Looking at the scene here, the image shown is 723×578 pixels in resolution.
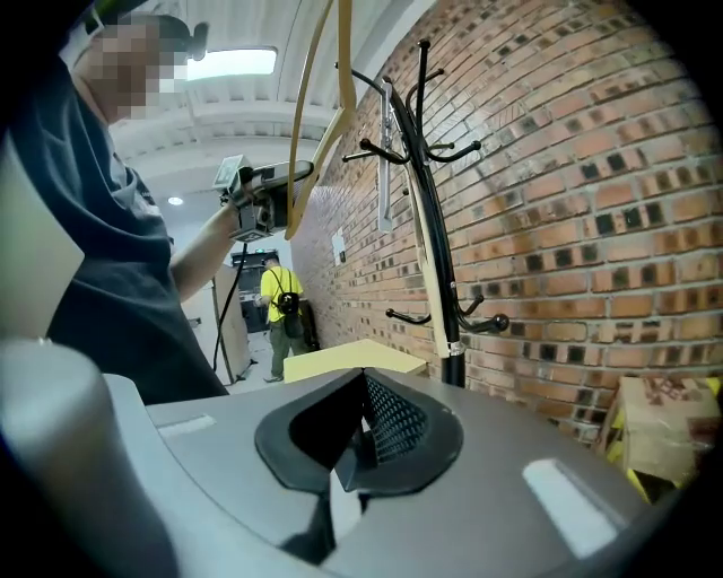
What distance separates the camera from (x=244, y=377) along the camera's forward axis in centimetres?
212.6

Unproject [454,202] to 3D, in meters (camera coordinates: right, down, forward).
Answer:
(0.318, -0.293, 0.523)

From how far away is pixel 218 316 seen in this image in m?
1.946

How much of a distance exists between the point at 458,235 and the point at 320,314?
2.508 meters

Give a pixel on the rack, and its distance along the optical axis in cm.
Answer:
(435, 227), 29.8 cm

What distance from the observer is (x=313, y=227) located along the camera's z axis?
2.443m

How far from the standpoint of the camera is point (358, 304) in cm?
133.9

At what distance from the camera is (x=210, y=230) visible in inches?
9.84

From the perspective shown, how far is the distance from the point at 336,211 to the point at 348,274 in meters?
0.637

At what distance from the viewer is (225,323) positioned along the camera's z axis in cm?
210.1

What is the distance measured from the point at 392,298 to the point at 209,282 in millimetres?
2485

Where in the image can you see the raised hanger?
(321, 112)

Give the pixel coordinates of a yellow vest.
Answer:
[272, 281]

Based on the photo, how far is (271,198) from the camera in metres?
0.260

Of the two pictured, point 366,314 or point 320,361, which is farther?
point 366,314

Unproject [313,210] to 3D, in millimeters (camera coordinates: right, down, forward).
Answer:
(-761, -1135, 2379)

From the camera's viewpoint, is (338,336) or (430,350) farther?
(338,336)

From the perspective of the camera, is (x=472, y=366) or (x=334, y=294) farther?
(x=334, y=294)

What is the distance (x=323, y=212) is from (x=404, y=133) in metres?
1.803

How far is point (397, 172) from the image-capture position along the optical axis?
74.6cm
